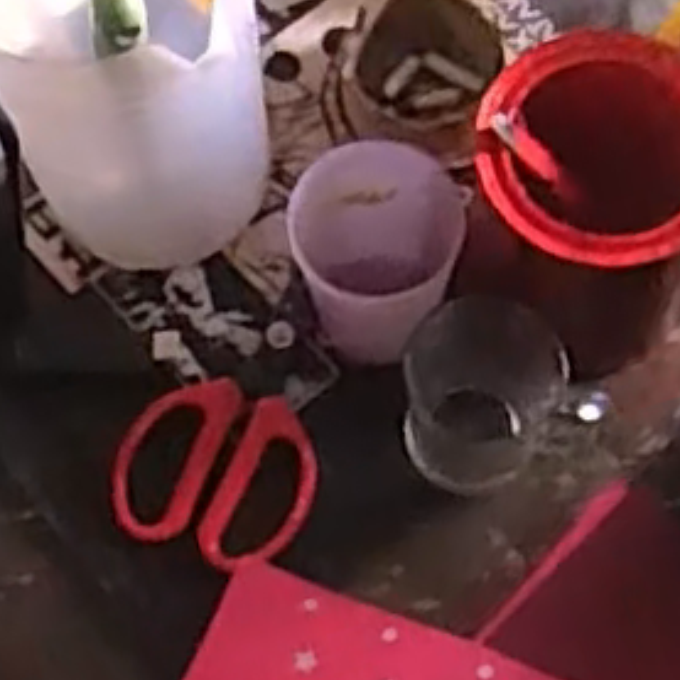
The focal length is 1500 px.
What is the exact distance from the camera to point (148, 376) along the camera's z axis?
735 mm

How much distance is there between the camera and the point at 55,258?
0.755 metres

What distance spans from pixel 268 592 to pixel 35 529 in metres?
0.120

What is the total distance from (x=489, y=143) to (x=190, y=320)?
0.193 m

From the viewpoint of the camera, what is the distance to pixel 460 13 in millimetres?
764

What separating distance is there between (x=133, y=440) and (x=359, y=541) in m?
0.118

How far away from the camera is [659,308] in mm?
734

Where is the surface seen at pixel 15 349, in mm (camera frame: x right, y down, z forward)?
(-159, 5, 741)

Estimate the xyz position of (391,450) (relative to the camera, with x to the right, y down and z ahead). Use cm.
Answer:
(2.5, 5.5, 74.0)

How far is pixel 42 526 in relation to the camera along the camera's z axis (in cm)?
72.2

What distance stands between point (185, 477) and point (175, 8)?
0.225m

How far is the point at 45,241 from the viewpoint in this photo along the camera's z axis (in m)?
0.755

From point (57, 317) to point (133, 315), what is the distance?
0.037m

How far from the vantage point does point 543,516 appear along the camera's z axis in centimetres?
70.8

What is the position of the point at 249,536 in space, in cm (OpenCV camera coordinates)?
(-4.3, 9.2, 70.3)

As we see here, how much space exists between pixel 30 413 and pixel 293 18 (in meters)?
0.255

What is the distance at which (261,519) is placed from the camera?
27.79 inches

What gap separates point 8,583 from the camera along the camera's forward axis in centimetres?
71.5
